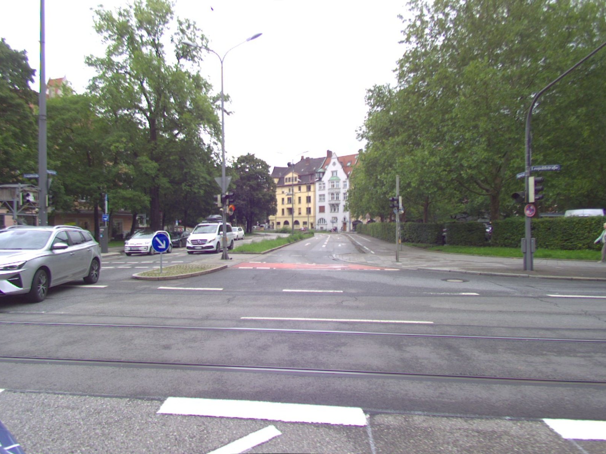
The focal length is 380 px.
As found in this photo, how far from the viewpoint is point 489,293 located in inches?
332

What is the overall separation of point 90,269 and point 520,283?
11.3 m

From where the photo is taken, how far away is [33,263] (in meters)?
7.29

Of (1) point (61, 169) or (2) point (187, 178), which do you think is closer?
(1) point (61, 169)

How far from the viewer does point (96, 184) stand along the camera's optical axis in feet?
109

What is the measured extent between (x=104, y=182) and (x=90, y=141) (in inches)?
147

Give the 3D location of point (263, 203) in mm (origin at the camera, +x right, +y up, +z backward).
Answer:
(-8302, 4839, -79014)

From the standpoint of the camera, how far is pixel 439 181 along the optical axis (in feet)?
70.4

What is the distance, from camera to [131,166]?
108ft

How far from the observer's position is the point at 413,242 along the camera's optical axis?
1135 inches

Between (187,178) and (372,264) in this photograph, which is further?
(187,178)

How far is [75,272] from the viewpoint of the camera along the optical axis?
29.3 feet

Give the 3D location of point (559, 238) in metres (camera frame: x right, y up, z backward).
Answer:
(13.64, -0.58, -20.98)

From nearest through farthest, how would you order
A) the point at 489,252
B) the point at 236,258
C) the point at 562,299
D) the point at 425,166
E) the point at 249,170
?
the point at 562,299 → the point at 236,258 → the point at 489,252 → the point at 425,166 → the point at 249,170

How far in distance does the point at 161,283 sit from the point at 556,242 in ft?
67.7

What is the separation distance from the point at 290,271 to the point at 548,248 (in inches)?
525

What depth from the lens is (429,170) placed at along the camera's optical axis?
74.0ft

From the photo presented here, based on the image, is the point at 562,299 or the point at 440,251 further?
the point at 440,251

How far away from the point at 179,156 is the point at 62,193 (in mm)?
12483

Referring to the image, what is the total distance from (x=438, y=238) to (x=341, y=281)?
20.6 m

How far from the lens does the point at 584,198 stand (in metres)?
57.9

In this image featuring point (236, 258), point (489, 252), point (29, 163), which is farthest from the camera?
point (29, 163)

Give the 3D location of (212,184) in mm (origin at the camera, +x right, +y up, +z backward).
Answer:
(-9525, 4342, -39139)
